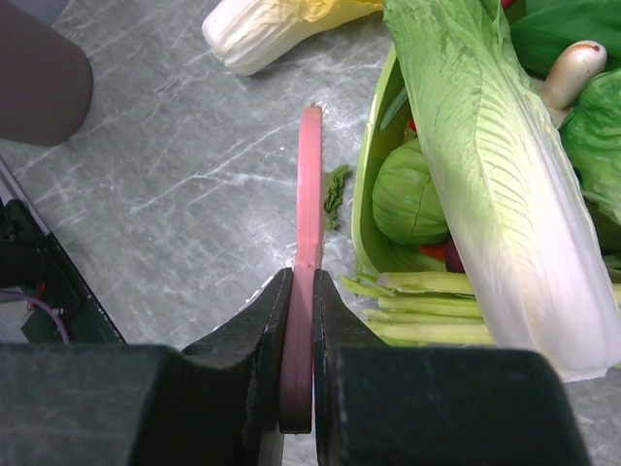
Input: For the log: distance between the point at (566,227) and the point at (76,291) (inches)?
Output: About 22.2 in.
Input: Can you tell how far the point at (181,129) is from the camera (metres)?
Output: I'd estimate 0.482 m.
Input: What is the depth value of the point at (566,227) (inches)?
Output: Somewhere near 8.2 in.
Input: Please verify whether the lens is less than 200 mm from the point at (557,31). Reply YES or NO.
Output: NO
